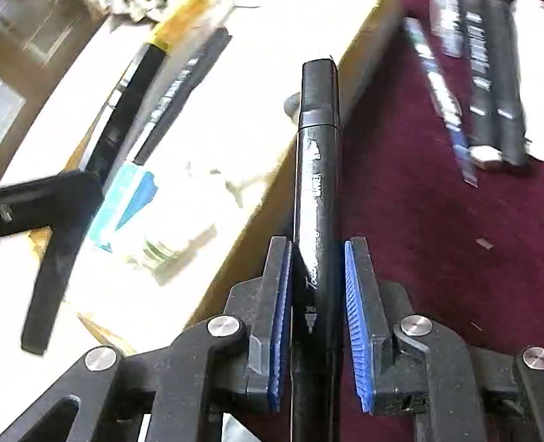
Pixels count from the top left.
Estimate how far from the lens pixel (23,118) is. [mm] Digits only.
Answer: 2451
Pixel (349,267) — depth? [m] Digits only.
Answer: 0.107
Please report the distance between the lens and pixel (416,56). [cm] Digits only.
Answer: 22.5
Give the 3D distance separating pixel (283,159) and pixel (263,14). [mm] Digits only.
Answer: 182
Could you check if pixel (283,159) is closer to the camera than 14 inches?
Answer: Yes.
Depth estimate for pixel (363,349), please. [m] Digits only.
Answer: 0.079
